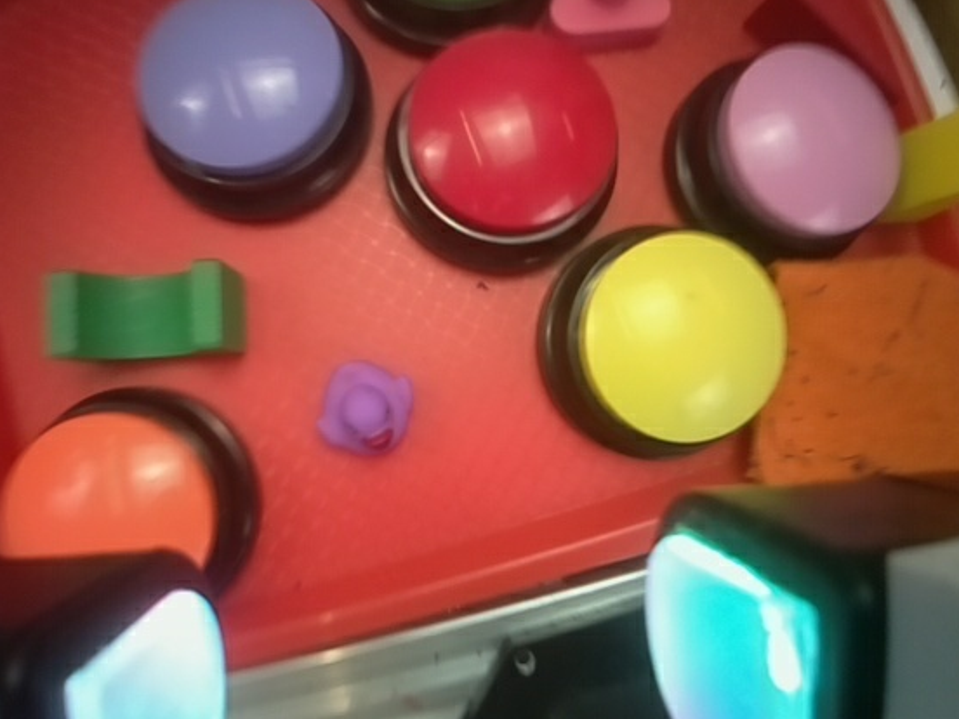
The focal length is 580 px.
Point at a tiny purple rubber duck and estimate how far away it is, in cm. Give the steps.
Position in the image: (367, 410)
Edges: (355, 451), (377, 368)
Size in pixels = √((377 - 355)² + (451 - 368)²) = 86 px
Real size ≈ 3.0 cm
Distance = focal length · real size / size in pixels = 580 · 3.0 / 86 = 20.2 cm
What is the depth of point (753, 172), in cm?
19.5
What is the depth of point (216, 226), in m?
0.216
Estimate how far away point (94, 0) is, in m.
0.218
